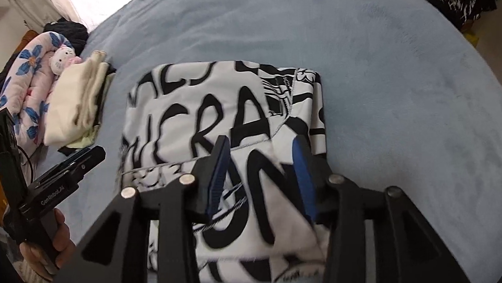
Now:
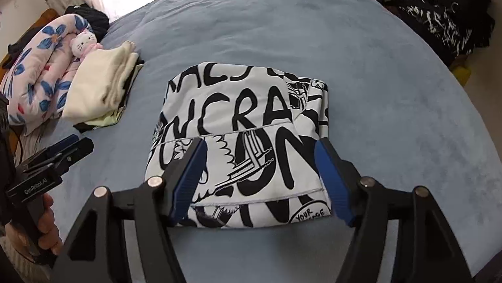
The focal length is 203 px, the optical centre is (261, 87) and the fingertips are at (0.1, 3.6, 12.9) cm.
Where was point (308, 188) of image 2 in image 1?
[295, 244]
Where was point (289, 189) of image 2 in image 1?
[268, 244]
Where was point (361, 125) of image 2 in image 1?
[371, 130]
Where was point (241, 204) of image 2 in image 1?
[209, 259]
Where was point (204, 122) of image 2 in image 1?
[160, 146]
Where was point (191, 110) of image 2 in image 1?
[148, 130]
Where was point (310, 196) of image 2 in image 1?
[299, 255]
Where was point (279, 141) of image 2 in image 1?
[252, 173]
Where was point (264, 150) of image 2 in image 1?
[233, 185]
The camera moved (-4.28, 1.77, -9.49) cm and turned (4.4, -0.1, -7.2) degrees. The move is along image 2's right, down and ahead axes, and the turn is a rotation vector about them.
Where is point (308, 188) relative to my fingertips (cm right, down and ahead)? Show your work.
In image 1: (295, 244)
Lens distortion: too large to triangulate
Depth by eye ≈ 20.9 cm
Right of the camera ≈ 5.4 cm
Down from the camera ≈ 11.6 cm
Offset = (right, down, depth) - fingertips = (5.4, 11.6, 20.9) - (0.1, 3.6, 12.9) = (5.3, 8.0, 8.0) cm
Between the fingers? no
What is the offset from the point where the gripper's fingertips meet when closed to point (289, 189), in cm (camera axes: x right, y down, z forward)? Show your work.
In image 1: (268, 244)
Lens distortion: too large to triangulate
Depth by eye ≈ 21.3 cm
Right of the camera ≈ 3.3 cm
Down from the camera ≈ 11.8 cm
Offset = (right, down, depth) - fingertips = (3.3, 11.8, 21.3) - (0.1, 3.6, 12.9) = (3.2, 8.2, 8.4) cm
Between the fingers? no
